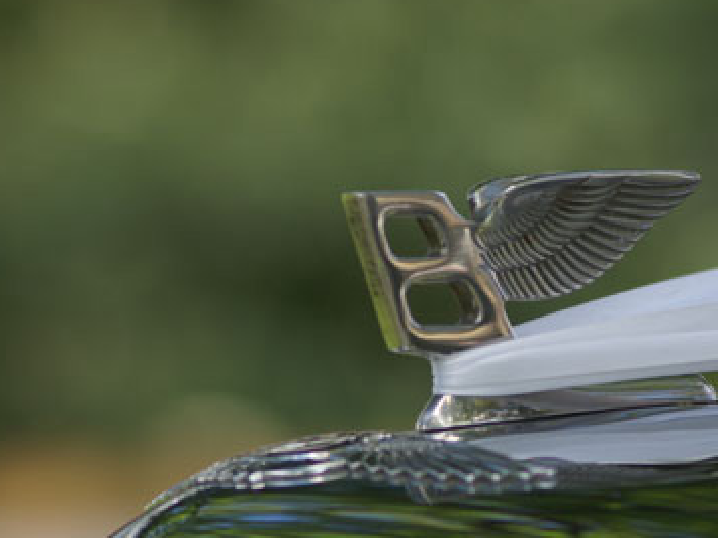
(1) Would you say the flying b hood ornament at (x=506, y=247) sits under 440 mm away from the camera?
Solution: Nope.
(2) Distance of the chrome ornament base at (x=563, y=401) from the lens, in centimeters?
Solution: I'd estimate 71 cm.
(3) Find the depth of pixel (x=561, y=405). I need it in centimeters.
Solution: Roughly 70 cm.
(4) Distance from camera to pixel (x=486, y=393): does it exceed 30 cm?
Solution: Yep.
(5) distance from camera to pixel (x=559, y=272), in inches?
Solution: The camera is 30 in from pixel (x=559, y=272).
